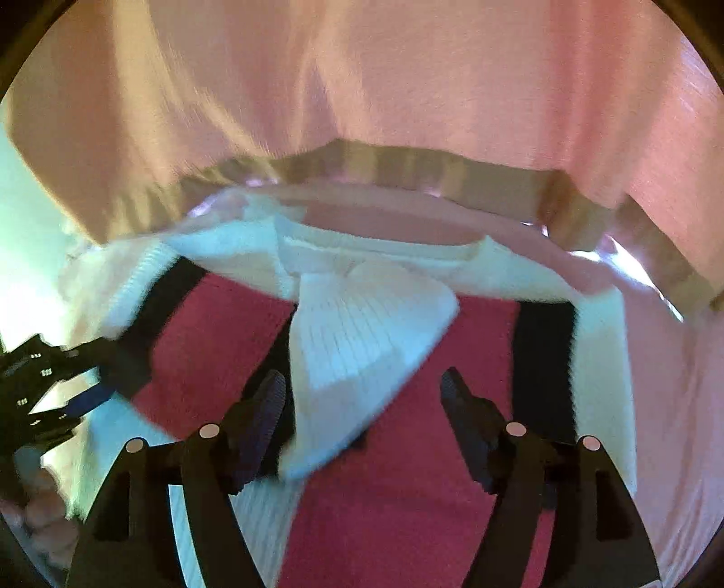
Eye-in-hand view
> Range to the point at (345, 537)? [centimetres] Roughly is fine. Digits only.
11
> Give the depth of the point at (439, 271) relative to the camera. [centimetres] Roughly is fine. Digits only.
22
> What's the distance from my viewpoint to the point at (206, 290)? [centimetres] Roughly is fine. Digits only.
22
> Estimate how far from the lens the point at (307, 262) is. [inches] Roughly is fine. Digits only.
9
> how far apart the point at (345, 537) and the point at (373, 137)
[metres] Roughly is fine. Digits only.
0.29
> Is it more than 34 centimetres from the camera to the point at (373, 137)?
Nope.
